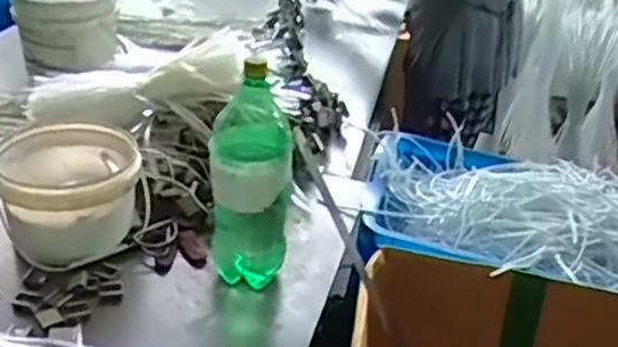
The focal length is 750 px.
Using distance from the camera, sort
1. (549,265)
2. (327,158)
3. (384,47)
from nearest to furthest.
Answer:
(549,265) → (327,158) → (384,47)

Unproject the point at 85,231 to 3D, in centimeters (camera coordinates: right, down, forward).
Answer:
(-32.1, 8.3, 106.3)

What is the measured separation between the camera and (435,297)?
115.2cm

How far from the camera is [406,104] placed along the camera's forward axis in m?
2.713

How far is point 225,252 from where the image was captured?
1.088m

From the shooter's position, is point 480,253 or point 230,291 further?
point 480,253

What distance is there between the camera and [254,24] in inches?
90.30

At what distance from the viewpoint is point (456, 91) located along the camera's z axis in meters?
2.603

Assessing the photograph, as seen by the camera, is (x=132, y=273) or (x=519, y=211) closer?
(x=132, y=273)

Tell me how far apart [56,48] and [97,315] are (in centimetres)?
88.0

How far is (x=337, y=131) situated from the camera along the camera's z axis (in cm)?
161.3

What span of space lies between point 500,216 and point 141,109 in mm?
686

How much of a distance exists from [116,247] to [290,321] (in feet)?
0.947

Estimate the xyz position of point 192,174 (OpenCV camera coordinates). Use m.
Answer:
(-0.200, 0.002, 1.281)

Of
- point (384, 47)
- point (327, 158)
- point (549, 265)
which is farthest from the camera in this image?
point (384, 47)

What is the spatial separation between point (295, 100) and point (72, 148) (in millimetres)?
463

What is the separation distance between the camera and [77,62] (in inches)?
66.05

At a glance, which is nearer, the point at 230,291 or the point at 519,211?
the point at 230,291

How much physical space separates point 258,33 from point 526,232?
120.9cm

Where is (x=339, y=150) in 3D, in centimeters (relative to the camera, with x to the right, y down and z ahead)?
(6.6, -4.9, 160.5)

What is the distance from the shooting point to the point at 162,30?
2.366 meters

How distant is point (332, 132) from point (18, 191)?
725 millimetres

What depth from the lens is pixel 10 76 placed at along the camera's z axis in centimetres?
182.4
